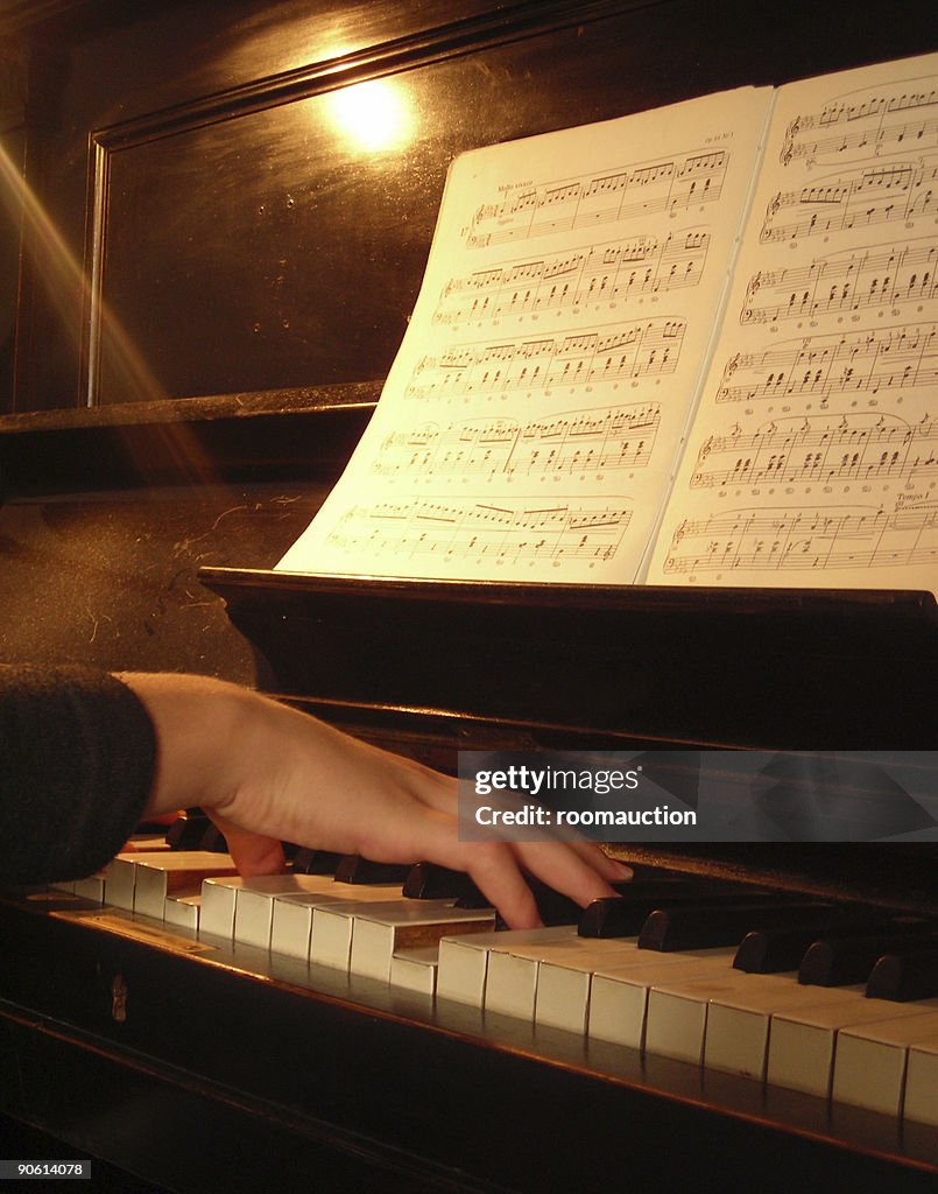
Prompt: Determine whether the music page at column 550, row 353 is positioned farther from the camera than the black piano key at column 720, row 924.
Response: Yes.

Prompt: Going by depth from the camera, is the point at column 917, row 799 the nearer one relative to the white piano key at column 757, row 1016?
Response: No.

Prompt: Report the depth value at the point at column 616, row 50.
Response: ~43.0 inches.

